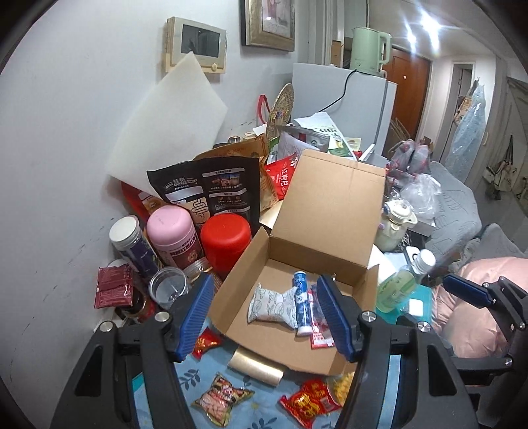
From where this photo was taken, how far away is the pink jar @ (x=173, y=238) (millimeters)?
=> The camera is 385 mm from the pink jar @ (x=173, y=238).
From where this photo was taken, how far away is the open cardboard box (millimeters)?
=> The camera is 383 mm from the open cardboard box.
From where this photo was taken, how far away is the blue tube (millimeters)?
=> The camera is 399 mm from the blue tube.
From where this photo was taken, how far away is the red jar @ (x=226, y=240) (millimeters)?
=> The camera is 368 mm from the red jar @ (x=226, y=240).
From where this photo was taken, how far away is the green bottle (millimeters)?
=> The camera is 333 mm from the green bottle.
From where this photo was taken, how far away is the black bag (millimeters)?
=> The camera is 427 mm from the black bag.
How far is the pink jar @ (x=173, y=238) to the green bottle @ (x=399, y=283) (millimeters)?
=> ~473 mm
